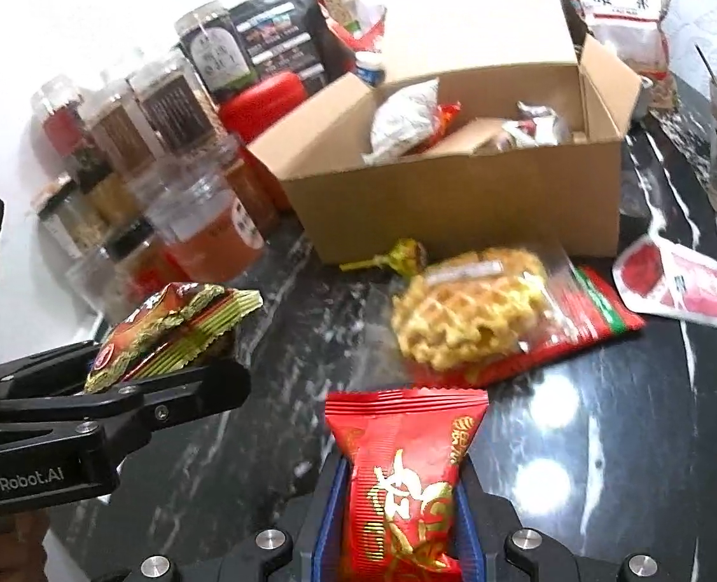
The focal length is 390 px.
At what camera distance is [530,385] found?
0.18 metres

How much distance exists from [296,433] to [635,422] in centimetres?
18.8

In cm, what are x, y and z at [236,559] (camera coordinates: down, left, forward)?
(5.3, 2.7, 6.4)

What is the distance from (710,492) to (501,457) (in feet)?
0.35

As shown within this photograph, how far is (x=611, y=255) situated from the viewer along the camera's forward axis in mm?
226

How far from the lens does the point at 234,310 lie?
0.12 meters

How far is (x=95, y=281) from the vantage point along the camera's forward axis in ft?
1.19

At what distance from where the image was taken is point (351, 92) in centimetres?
39.8

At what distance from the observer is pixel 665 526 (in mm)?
104

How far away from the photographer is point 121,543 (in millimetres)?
202

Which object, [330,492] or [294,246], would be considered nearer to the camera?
[330,492]

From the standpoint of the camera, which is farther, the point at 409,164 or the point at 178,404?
the point at 409,164

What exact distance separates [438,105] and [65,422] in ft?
1.37

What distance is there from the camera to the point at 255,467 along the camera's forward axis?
212mm

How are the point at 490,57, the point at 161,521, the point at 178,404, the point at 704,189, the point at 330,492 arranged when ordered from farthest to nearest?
the point at 490,57
the point at 704,189
the point at 161,521
the point at 178,404
the point at 330,492

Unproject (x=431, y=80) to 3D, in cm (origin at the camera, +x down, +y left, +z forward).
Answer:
(-24.8, -7.6, 40.2)

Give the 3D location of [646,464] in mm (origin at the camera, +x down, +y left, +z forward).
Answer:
(73, -130, 128)

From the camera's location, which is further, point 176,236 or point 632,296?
point 176,236

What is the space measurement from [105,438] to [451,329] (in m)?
0.15

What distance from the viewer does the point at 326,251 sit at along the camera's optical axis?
0.32 metres

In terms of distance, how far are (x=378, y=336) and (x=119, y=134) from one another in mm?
326

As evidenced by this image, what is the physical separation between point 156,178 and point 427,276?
1.008 feet

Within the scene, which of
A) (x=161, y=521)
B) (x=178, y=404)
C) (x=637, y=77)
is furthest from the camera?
(x=161, y=521)
